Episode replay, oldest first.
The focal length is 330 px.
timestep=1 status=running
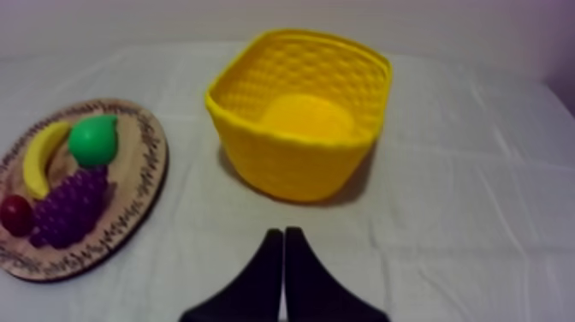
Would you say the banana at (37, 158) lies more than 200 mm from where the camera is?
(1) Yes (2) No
1
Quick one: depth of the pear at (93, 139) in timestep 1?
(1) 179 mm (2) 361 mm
2
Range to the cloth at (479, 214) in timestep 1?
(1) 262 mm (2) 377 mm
2
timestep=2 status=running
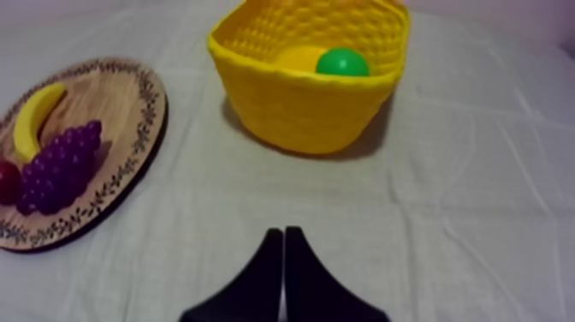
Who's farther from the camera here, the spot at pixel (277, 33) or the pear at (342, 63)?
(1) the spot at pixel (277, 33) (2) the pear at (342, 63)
1
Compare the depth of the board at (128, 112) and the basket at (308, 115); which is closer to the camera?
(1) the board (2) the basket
2
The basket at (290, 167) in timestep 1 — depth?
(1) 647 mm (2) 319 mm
2
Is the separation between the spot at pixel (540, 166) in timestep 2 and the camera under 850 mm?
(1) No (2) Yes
2
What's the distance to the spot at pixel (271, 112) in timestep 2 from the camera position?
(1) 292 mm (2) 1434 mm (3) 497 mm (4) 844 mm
1
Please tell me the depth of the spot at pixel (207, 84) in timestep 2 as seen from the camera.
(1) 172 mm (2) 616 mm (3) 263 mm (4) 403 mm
4
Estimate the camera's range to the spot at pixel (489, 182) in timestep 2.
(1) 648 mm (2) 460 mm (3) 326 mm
3
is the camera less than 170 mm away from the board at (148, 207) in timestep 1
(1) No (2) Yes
1
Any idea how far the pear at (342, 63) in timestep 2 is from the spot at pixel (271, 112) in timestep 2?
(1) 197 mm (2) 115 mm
2
